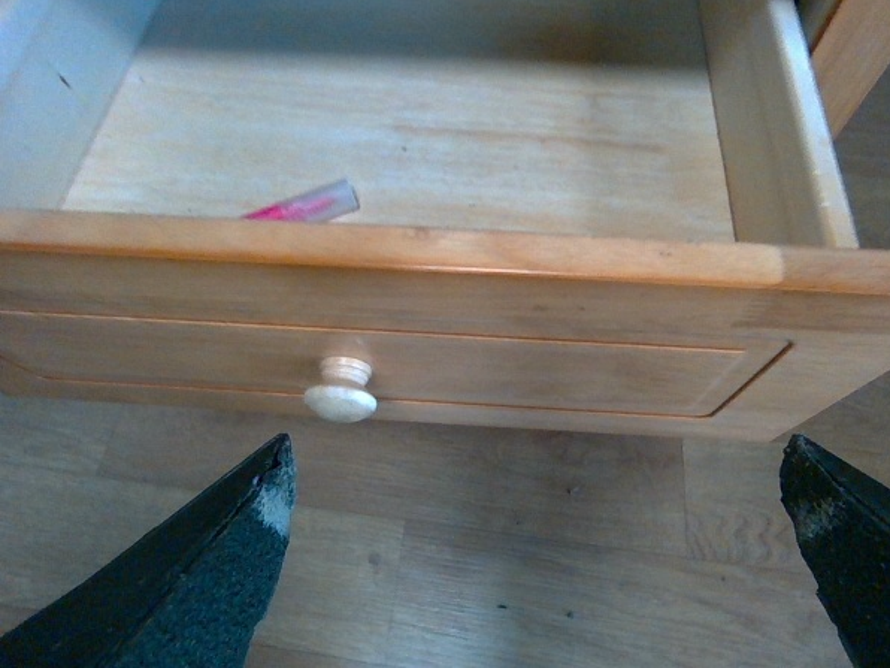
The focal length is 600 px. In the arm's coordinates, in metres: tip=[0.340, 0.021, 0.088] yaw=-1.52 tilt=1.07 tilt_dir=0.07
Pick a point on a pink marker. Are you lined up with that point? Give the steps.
Pink marker: at (302, 205)
Spot straight below the gripper: (503, 628)
Offset right in the picture ≈ -0.096 m
Offset up in the picture ≈ 0.157 m
Picture right, in the arm's axes = (cos(yaw), sin(yaw)) = (cos(-1.52), sin(-1.52)) = (0.051, -0.999)
Picture up, in the arm's axes = (-sin(yaw), cos(yaw)) = (0.999, 0.051)
Move = offset right × picture right + offset up × picture up = -0.096 × (0.051, -0.999) + 0.157 × (0.999, 0.051) = (0.152, 0.104) m
Goal = tip + move = (0.340, 0.021) + (0.152, 0.104) = (0.492, 0.125) m
Length of the move = √(0.152² + 0.104²) = 0.184 m
Lined up (within 0.02 m)? 0.184 ≥ 0.02, so no
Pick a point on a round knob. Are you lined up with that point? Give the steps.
Round knob: at (341, 395)
Spot straight below the gripper: (503, 628)
Offset right in the picture ≈ -0.057 m
Offset up in the picture ≈ 0.047 m
Picture right, in the arm's axes = (cos(yaw), sin(yaw)) = (cos(-1.52), sin(-1.52)) = (0.051, -0.999)
Picture up, in the arm's axes = (-sin(yaw), cos(yaw)) = (0.999, 0.051)
Move = offset right × picture right + offset up × picture up = -0.057 × (0.051, -0.999) + 0.047 × (0.999, 0.051) = (0.044, 0.059) m
Goal = tip + move = (0.340, 0.021) + (0.044, 0.059) = (0.384, 0.080) m
Length of the move = √(0.044² + 0.059²) = 0.074 m
Lined up (within 0.02 m)? 0.074 ≥ 0.02, so no
